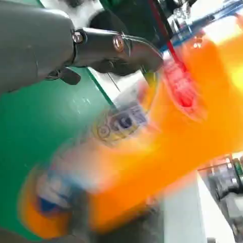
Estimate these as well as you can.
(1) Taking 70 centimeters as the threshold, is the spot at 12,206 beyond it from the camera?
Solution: No.
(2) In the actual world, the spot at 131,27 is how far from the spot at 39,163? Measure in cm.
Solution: 147 centimeters.
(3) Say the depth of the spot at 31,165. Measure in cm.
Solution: 41 centimeters.
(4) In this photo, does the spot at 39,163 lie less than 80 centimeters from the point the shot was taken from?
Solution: Yes.
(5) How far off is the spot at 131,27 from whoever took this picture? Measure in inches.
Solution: 65 inches.
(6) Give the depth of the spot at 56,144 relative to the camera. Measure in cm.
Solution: 49 centimeters.
